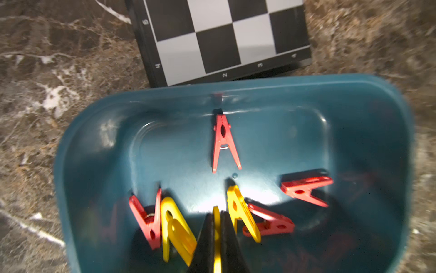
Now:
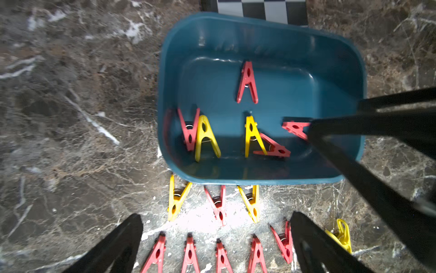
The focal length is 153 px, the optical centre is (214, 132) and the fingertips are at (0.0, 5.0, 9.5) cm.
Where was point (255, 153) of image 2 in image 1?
[245, 235]
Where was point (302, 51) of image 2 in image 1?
[302, 94]
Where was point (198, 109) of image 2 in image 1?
[159, 191]
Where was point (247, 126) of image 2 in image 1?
[229, 204]
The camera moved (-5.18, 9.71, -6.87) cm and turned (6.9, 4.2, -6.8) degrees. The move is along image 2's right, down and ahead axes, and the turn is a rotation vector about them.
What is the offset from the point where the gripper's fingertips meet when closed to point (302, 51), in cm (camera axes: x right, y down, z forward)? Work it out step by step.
Match in image 1: (302, 94)
Lens distortion: small
Corrected for the turn = (302, 94) rotated by (-6.9, -4.2, 6.8) degrees = (289, 123)
Shift in y = 123 − 51 = 72 px
Pixels from centre = 123 − 132 = -9 px
Depth = (focal length × move down − pixels from centre × move ahead) ÷ shift = (153 × 9.71 − (-9) × (-6.87)) ÷ 72 = (1485.63 − 61.83) ÷ 72 = 1423.8 ÷ 72 = 19.8 cm
Right of the camera ≈ 11.4 cm
Down from the camera ≈ -9.9 cm
From the fingertips = (right, down, depth) − fingertips = (11.4, -9.9, 19.8) − (0.0, 5.0, 9.5) = (11.4, -14.9, 10.3) cm
Between the fingers? no
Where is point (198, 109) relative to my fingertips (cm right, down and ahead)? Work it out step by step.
Match in image 1: (159, 191)
Lens distortion: small
Corrected for the turn = (159, 191) rotated by (-6.9, -4.2, 6.8) degrees = (134, 207)
Shift in y = 207 − 109 = 98 px
Pixels from centre = 207 − 132 = 75 px
Depth = (focal length × move down − pixels from centre × move ahead) ÷ shift = (153 × 9.71 − 75 × (-6.87)) ÷ 98 = (1485.63 − (-515.25)) ÷ 98 = 2000.88 ÷ 98 = 20.4 cm
Right of the camera ≈ -2.0 cm
Down from the camera ≈ -2.9 cm
From the fingertips = (right, down, depth) − fingertips = (-2.0, -2.9, 20.4) − (0.0, 5.0, 9.5) = (-2.0, -7.9, 10.9) cm
Between the fingers? no
